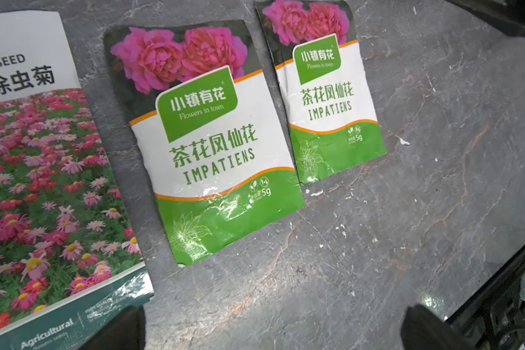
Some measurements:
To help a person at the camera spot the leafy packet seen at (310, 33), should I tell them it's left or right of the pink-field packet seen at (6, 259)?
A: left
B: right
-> B
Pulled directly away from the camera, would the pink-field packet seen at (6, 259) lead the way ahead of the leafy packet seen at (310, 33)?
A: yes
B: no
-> B
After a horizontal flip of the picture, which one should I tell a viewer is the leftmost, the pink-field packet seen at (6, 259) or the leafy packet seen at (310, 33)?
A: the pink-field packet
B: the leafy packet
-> B
